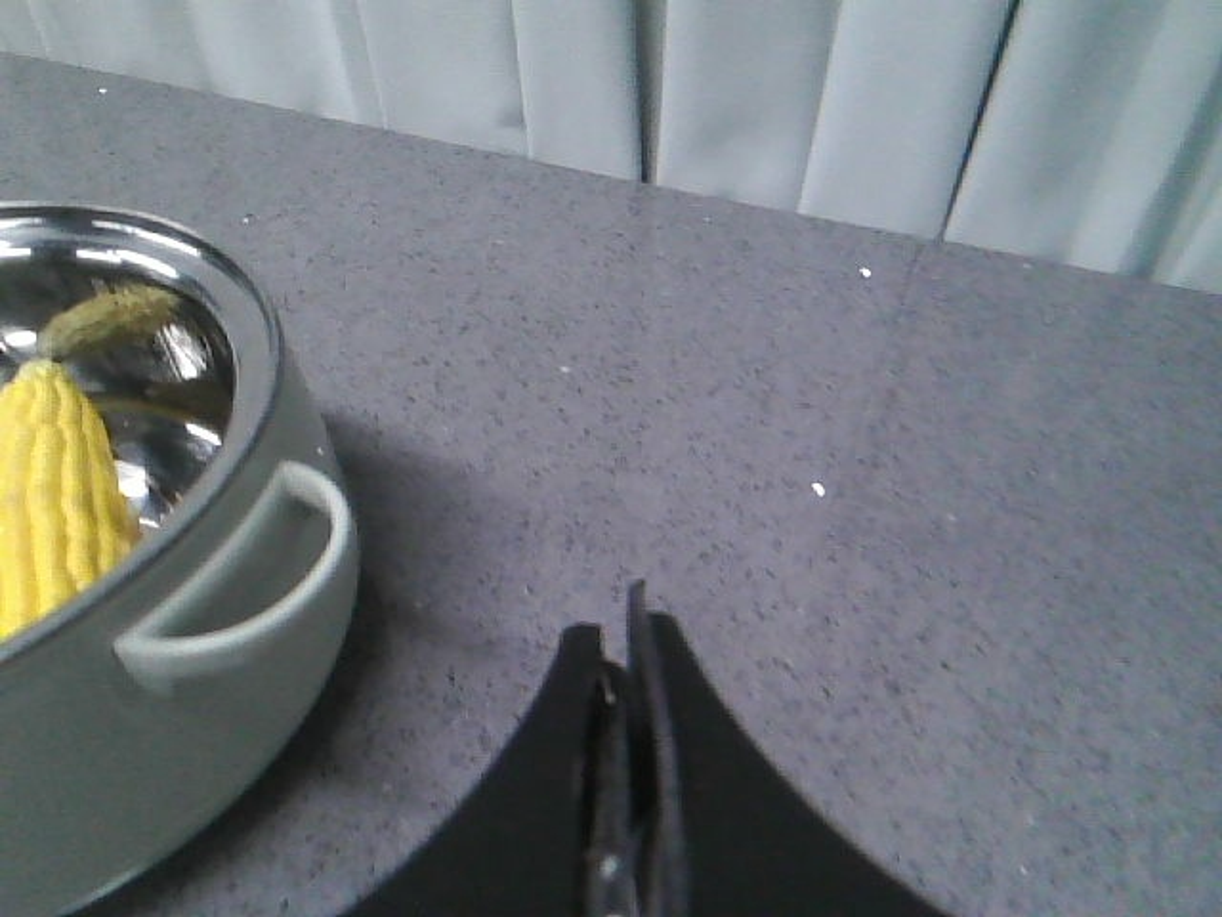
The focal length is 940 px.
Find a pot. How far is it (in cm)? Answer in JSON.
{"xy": [159, 688], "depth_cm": 25.3}
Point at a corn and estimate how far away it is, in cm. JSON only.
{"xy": [65, 520], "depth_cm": 30.0}
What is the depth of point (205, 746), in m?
0.282
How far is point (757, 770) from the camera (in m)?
0.080
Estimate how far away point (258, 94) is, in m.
0.737
